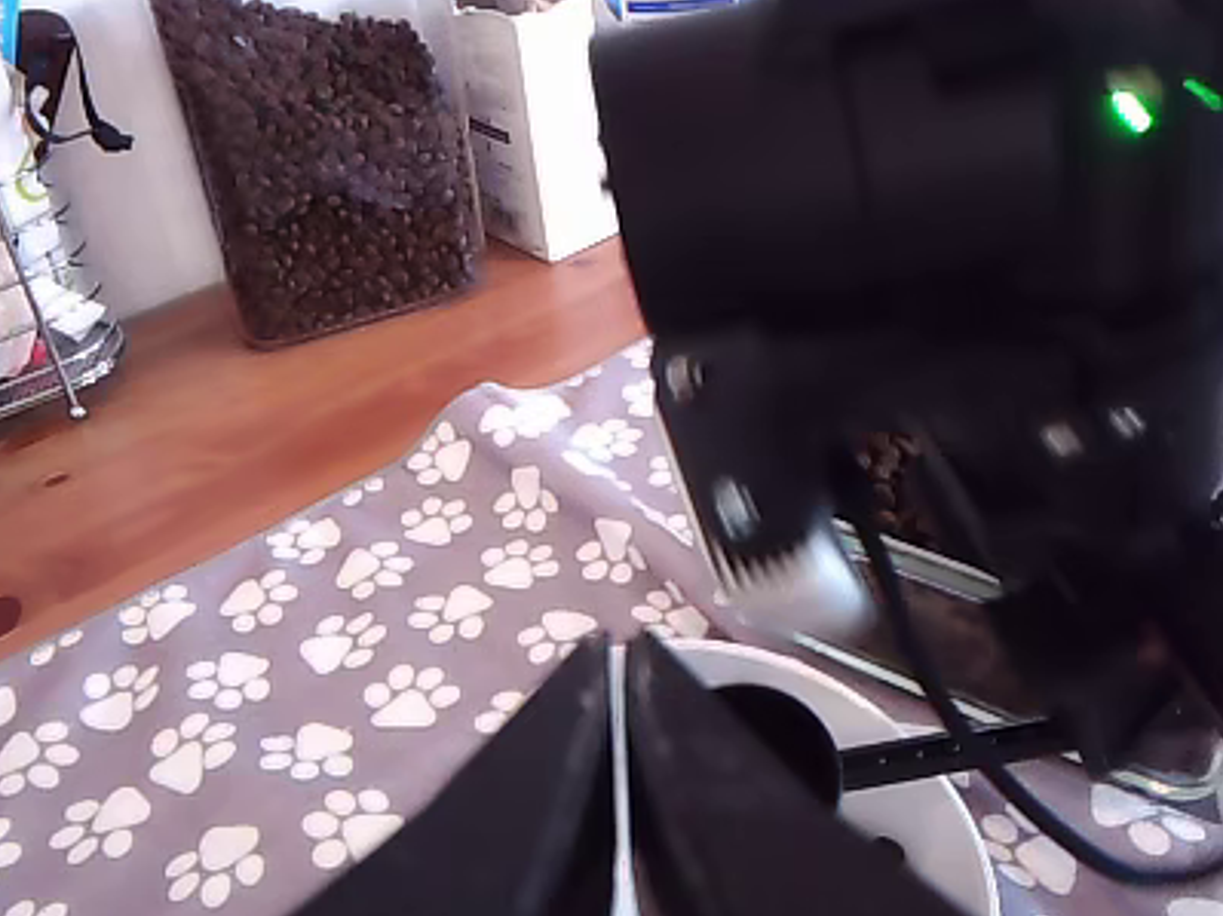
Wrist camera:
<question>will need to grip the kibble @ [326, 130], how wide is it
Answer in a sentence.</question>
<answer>My estimate is 13.2 cm.</answer>
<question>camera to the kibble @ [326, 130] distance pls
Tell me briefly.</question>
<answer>Close to 70.8 cm.</answer>
